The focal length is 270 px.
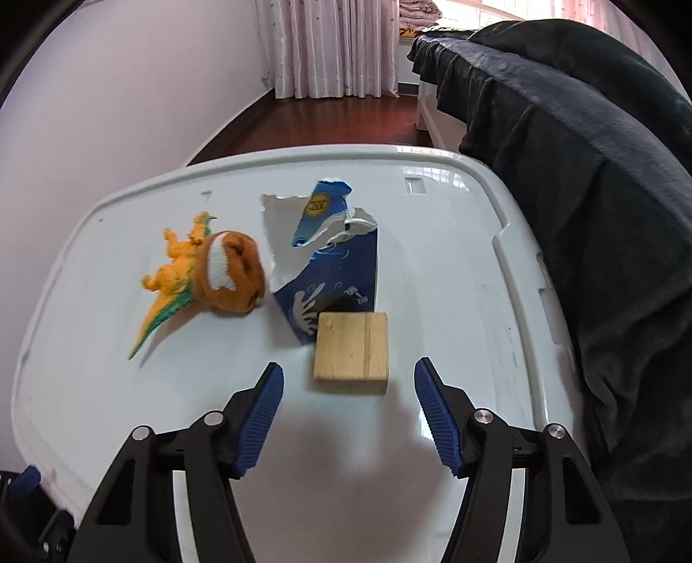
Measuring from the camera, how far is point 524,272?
0.173 meters

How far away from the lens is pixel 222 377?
0.151m

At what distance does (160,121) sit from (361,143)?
2.760 feet

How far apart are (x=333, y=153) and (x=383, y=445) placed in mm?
280

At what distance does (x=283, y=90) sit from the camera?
133.5cm

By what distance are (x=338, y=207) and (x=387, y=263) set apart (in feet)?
0.235

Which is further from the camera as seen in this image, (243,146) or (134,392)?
(243,146)

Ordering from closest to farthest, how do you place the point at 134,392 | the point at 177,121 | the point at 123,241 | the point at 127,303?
the point at 134,392
the point at 127,303
the point at 123,241
the point at 177,121

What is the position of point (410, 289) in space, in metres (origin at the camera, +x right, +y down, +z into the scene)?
(0.042, -0.007, 0.178)

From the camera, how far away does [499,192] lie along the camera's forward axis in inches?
8.76

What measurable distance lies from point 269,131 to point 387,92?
0.858 meters

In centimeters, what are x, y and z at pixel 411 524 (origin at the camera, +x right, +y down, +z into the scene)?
(3.4, 11.9, 10.2)

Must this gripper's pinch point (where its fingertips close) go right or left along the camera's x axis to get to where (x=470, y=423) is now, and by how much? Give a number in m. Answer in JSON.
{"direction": "right", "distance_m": 0.037}

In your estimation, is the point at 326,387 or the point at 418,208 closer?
the point at 326,387

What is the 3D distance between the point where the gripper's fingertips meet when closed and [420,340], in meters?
0.054

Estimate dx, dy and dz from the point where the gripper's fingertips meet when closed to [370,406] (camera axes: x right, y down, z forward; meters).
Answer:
(0.012, 0.022, 0.011)

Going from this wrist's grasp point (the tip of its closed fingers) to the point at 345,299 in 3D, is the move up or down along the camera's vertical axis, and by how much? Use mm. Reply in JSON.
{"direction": "up", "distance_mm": 37}

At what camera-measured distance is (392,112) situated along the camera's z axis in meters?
1.224

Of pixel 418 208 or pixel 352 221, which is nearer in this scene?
pixel 352 221

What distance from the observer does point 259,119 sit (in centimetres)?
127.6

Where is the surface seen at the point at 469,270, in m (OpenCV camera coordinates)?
(0.092, -0.023, 0.185)

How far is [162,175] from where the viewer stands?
0.287 meters

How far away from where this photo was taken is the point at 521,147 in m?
0.207

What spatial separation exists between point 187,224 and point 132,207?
150 millimetres

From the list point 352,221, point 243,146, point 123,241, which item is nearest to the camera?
point 352,221

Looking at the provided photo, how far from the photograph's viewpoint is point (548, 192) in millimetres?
175

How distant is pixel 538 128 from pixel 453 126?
18.92 inches
